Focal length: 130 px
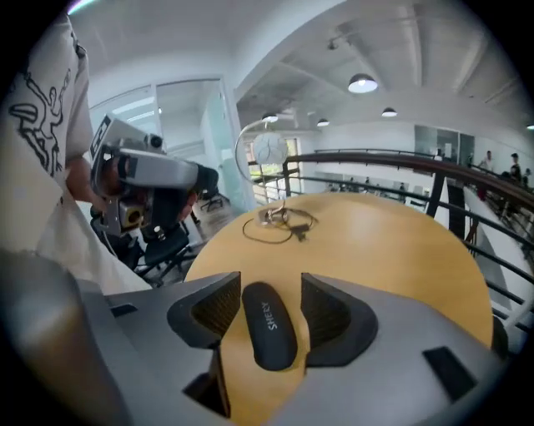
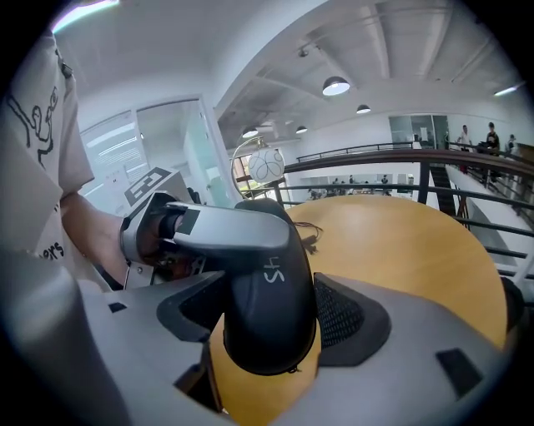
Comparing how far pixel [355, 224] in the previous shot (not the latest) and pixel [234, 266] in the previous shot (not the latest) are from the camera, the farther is pixel [355, 224] in the previous shot (not the latest).
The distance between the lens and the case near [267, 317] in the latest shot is 6.2 centimetres.
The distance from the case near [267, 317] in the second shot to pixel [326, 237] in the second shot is 44.6 centimetres.
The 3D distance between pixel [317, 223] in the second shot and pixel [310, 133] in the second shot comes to 635.7 centimetres.
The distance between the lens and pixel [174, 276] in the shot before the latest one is 123.1 centimetres.
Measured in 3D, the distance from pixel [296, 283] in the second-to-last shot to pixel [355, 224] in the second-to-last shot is 32.9 centimetres.
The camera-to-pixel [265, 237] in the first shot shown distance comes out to 46.1 centimetres.
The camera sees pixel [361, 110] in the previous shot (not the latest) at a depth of 329.8 centimetres.
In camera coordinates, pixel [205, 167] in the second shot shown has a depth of 206.9 centimetres.
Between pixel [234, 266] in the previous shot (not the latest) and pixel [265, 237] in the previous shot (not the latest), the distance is 15.7 centimetres.
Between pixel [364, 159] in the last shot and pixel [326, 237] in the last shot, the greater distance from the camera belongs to pixel [364, 159] in the last shot.
